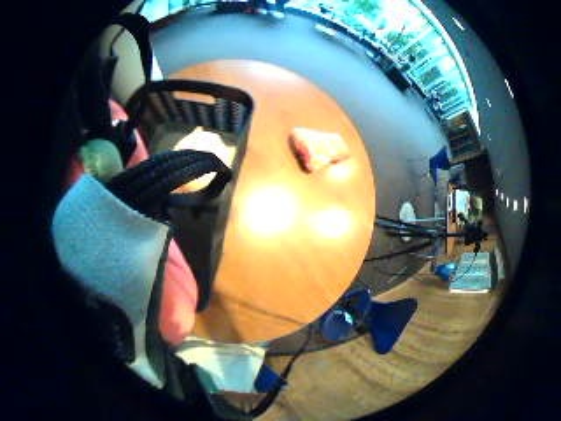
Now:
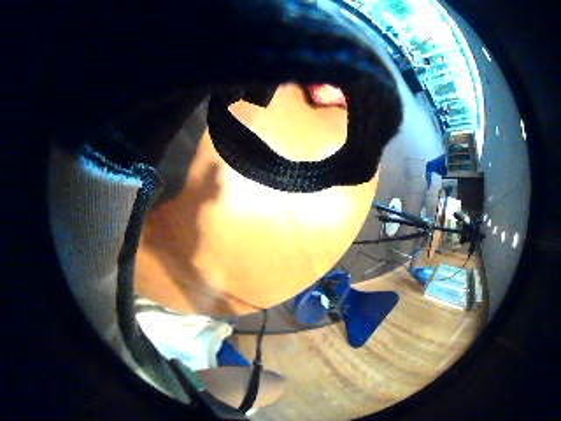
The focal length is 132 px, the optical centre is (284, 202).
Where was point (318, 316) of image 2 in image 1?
[344, 332]
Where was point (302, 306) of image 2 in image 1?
[327, 325]
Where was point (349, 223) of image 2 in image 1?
[352, 260]
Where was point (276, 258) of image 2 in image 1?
[297, 297]
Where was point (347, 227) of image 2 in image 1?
[351, 263]
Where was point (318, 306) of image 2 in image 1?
[343, 323]
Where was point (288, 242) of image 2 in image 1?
[304, 285]
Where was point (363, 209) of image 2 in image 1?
[364, 245]
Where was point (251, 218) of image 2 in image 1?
[275, 274]
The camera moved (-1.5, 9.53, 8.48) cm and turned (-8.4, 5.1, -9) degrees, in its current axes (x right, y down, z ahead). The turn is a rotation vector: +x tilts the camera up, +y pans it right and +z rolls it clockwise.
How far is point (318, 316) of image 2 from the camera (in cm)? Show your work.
Same point in image 1: (344, 332)
Lens distortion: too large to triangulate
Estimated depth ~ 72.1 cm
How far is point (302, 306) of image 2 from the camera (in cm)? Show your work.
Same point in image 1: (327, 325)
Lens distortion: too large to triangulate
Estimated depth ~ 69.8 cm
